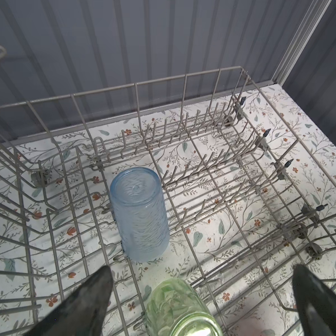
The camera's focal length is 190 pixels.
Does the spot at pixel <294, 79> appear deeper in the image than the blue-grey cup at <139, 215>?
Yes
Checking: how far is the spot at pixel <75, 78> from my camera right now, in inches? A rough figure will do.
18 inches
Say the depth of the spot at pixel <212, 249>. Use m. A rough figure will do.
0.39 meters
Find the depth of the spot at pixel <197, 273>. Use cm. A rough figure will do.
37 centimeters
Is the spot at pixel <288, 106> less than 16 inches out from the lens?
No
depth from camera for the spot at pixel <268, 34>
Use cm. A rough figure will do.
55 centimeters
